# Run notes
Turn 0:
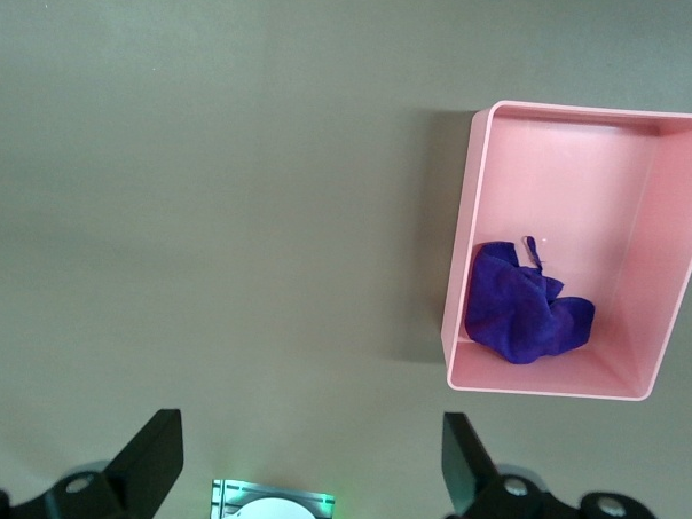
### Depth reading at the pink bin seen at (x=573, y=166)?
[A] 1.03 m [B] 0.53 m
[B] 0.53 m

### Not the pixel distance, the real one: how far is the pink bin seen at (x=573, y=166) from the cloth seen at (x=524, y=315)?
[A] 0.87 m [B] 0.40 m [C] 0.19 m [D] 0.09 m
[C] 0.19 m

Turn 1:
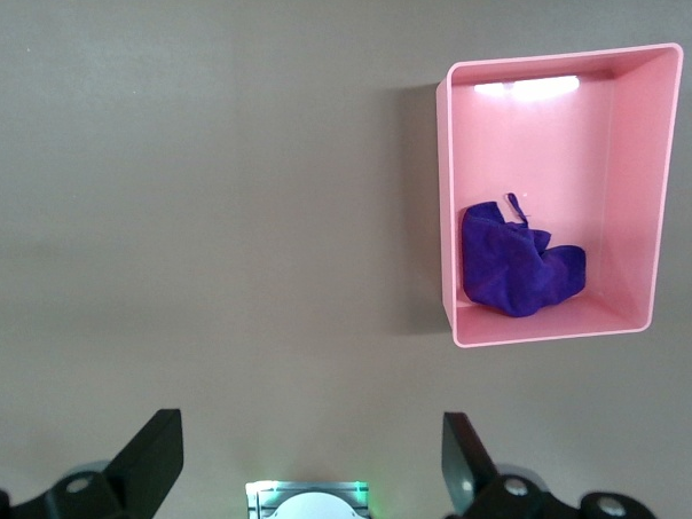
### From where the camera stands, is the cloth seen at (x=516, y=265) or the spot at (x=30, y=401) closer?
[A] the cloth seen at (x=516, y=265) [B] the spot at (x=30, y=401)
[A] the cloth seen at (x=516, y=265)

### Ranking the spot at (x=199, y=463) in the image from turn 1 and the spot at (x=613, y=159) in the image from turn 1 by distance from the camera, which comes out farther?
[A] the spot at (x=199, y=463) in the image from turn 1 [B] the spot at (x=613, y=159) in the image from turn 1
[A] the spot at (x=199, y=463) in the image from turn 1

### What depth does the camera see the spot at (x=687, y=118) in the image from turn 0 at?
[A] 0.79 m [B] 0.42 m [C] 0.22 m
[B] 0.42 m

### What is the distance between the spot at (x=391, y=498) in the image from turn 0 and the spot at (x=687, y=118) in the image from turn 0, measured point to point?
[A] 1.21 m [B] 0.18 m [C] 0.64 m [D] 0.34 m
[C] 0.64 m

